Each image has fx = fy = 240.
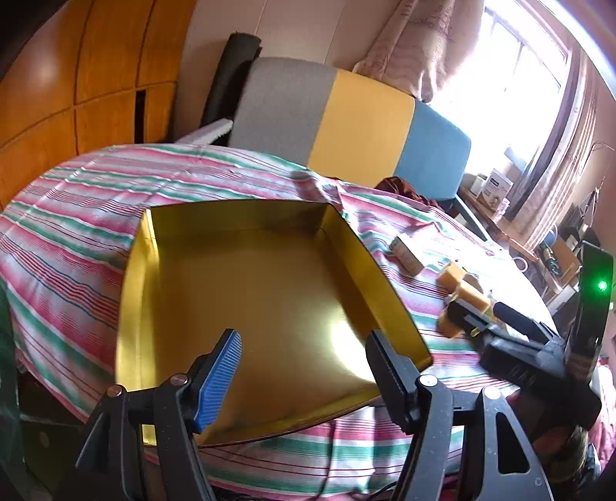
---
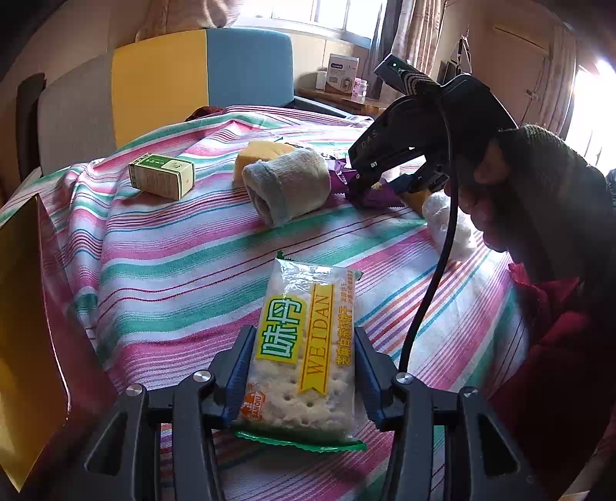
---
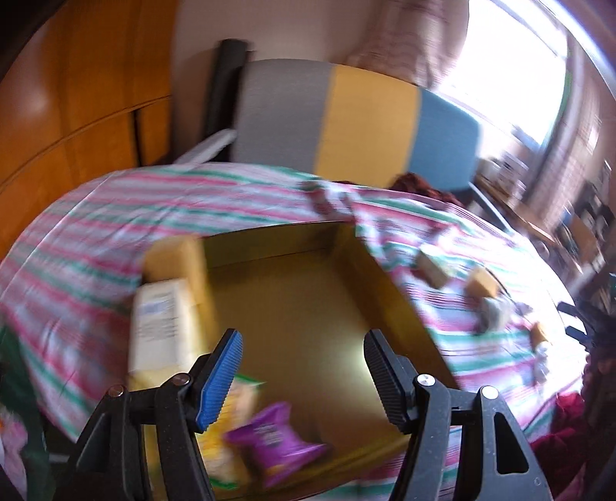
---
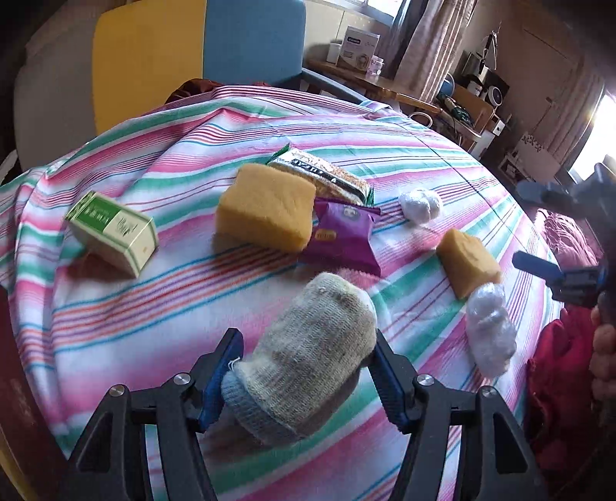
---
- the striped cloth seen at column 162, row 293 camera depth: 5.2 inches.
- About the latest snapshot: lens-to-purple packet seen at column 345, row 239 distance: 6.2 inches.
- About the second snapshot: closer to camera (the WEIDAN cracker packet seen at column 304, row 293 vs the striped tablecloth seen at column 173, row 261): The WEIDAN cracker packet.
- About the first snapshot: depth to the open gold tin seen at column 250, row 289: 10.8 inches.
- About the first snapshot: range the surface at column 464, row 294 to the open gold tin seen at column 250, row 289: 11.2 inches.
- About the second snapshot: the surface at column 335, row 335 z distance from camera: 4.1 inches.
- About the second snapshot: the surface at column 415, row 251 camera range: 7.7 inches.
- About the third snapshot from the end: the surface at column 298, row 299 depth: 4.6 inches.
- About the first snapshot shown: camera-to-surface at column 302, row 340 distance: 9.7 inches.
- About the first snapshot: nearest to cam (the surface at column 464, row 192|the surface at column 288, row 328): The surface at column 288, row 328.
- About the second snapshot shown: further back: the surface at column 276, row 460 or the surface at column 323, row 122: The surface at column 323, row 122.
